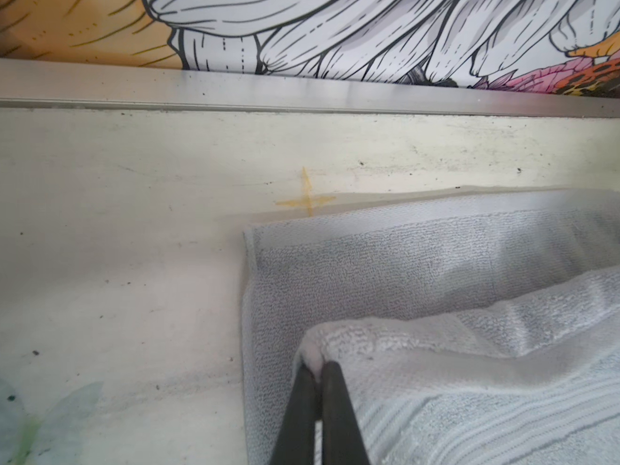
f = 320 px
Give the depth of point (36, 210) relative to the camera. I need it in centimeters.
I'd say 14.2 cm.

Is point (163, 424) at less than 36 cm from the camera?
yes

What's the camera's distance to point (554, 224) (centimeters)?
23.6 cm or so.

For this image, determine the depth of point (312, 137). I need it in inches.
Point (312, 137) sits about 7.3 in away.

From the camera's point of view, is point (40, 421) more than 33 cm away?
no

